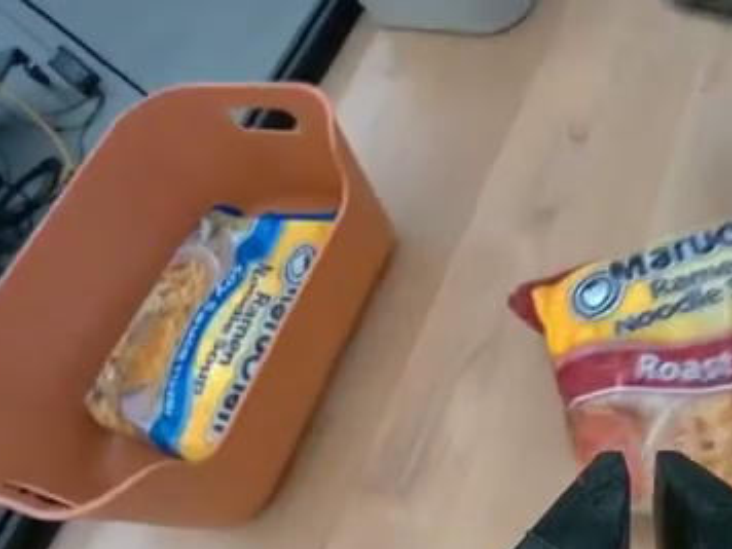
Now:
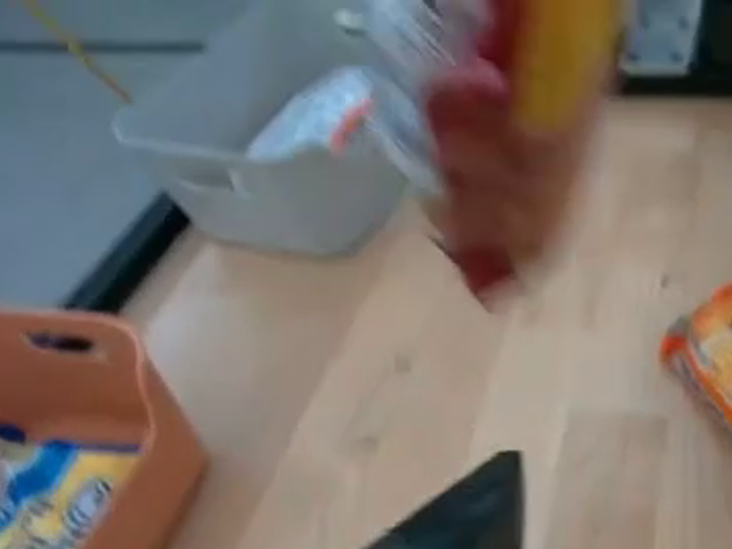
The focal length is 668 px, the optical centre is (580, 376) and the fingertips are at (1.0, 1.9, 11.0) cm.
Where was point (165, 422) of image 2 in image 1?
[356, 190]
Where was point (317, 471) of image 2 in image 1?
[497, 245]
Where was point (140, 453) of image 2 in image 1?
[337, 219]
